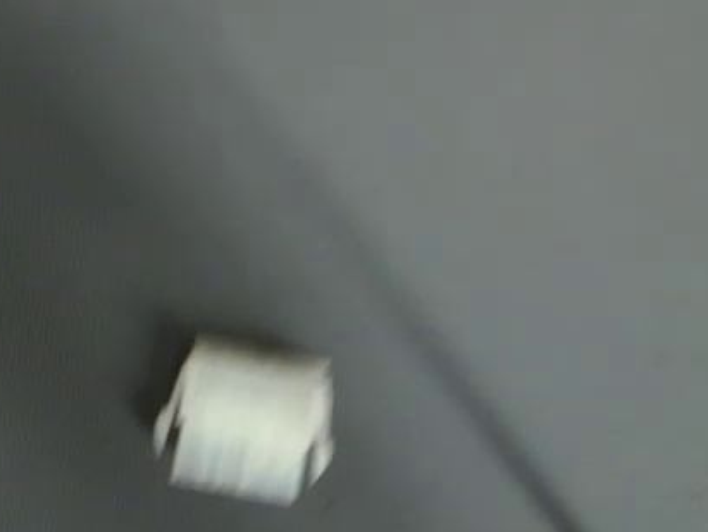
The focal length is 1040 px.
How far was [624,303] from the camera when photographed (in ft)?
0.63

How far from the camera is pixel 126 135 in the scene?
0.18m

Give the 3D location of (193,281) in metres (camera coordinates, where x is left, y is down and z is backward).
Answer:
(0.029, 0.003, -0.185)

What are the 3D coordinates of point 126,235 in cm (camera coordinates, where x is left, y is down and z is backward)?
(4.0, -0.5, -18.2)

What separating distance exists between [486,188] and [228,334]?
0.05 m

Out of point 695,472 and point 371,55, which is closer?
point 371,55

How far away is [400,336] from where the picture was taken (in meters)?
0.19

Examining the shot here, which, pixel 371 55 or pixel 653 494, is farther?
pixel 653 494

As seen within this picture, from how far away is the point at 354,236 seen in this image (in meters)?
0.18

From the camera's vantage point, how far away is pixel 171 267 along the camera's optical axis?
0.18 metres

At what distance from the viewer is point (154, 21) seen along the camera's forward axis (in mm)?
174

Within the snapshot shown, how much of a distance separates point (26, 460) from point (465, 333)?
0.09m

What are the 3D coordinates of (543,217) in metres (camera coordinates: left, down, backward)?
(-0.033, -0.008, -0.186)

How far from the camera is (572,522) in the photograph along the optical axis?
20.2 centimetres

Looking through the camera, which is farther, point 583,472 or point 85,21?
point 583,472

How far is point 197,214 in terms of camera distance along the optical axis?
0.18m

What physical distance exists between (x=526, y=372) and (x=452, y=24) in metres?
0.06

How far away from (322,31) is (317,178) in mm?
24

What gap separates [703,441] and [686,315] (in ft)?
0.08

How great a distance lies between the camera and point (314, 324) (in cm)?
18.8
